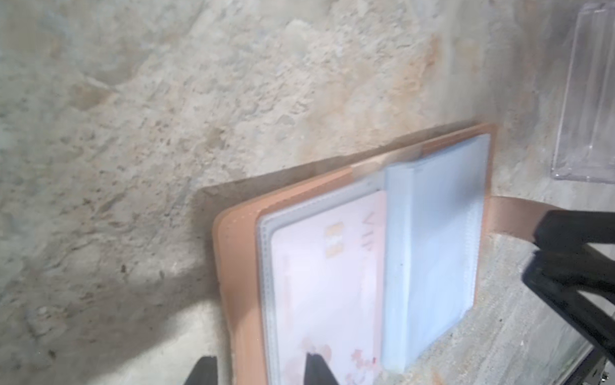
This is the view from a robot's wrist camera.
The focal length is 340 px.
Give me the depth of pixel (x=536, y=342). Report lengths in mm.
342 millimeters
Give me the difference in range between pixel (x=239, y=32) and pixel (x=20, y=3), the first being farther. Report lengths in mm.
31 millimeters
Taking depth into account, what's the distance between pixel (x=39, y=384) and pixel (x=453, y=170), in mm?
162 millimeters
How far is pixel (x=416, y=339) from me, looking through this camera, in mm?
167 millimeters
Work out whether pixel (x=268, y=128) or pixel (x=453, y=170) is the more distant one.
Pixel (x=453, y=170)
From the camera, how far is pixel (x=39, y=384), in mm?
78 millimeters
